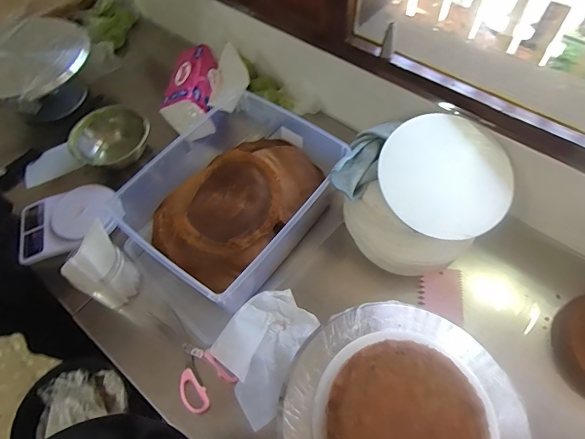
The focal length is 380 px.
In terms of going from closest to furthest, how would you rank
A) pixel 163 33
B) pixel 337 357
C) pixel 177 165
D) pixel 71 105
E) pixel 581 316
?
pixel 337 357 < pixel 581 316 < pixel 177 165 < pixel 71 105 < pixel 163 33

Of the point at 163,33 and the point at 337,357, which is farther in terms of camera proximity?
the point at 163,33

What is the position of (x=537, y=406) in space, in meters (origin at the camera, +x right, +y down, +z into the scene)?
(0.400, 0.305, 0.616)

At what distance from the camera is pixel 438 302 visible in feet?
2.16

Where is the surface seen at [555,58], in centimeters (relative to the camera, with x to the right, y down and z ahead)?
(102.2, -62.6, 146.7)

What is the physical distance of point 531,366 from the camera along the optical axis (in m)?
0.64

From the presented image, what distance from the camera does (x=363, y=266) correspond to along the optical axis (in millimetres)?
791

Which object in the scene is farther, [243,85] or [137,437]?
[243,85]

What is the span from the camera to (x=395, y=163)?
61.9 centimetres

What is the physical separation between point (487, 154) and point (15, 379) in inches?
65.30

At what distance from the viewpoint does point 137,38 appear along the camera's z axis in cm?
107.2

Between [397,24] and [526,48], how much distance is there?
121.0 centimetres

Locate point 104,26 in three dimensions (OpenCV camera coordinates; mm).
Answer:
(-550, -565, 1105)

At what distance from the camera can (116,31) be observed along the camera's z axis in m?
1.10

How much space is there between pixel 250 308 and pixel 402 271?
0.906 ft

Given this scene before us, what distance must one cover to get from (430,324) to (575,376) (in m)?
0.29

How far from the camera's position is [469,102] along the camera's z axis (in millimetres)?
783

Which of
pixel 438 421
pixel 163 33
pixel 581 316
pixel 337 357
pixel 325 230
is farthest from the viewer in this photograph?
pixel 163 33

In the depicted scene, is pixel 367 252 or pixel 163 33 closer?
pixel 367 252

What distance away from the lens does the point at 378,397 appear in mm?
447

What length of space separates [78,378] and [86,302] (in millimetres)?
555

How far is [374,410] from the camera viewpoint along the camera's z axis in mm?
441

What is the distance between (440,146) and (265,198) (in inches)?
11.90
